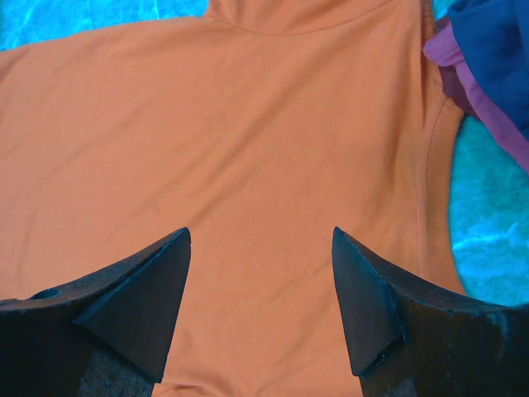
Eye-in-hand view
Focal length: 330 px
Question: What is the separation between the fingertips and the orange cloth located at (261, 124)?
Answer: about 19.6 centimeters

